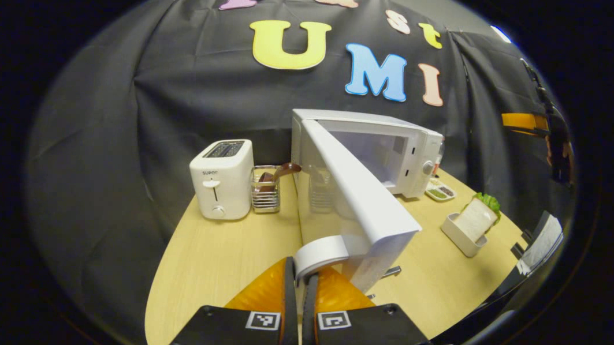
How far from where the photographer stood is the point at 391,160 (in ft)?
1.96

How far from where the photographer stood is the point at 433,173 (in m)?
0.75

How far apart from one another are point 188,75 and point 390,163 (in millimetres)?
846

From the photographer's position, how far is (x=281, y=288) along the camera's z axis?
89 mm

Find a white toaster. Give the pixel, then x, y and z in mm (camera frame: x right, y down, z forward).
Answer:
(219, 181), at (-191, 21, 371)

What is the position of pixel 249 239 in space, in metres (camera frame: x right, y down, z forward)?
(-0.130, 0.171, 0.378)

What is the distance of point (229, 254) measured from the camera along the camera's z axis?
0.32 m

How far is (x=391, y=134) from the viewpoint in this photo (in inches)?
18.47

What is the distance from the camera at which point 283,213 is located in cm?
48.7

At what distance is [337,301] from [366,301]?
1.7cm

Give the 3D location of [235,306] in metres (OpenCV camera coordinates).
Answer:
(-0.037, 0.079, 0.066)

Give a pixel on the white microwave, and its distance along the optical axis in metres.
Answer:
(401,143), 0.533 metres

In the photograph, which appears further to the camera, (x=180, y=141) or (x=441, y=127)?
(x=441, y=127)

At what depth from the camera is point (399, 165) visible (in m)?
0.56

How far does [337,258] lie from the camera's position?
110 millimetres

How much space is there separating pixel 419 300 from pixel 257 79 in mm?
879

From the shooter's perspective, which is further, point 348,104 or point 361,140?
point 348,104

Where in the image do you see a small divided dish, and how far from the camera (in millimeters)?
[439, 190], 637 millimeters

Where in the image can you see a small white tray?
(457, 237)

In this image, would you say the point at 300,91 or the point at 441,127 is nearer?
the point at 300,91

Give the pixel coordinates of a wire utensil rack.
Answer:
(265, 189)

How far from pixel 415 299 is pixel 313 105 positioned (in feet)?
2.56
